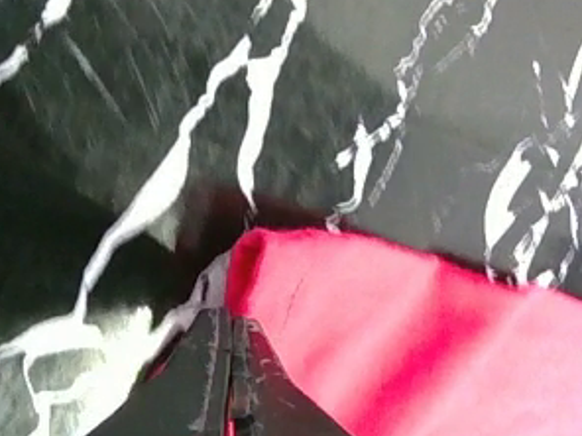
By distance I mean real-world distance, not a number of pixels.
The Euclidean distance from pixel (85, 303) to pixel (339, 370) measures 7.3 centimetres.
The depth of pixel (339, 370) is 19.1 centimetres.
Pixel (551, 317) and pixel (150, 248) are 14.3 centimetres apart.
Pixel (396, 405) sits 20.9 centimetres from the camera.
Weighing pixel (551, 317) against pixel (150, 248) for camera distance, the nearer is pixel (150, 248).
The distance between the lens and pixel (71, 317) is 14.3 centimetres.
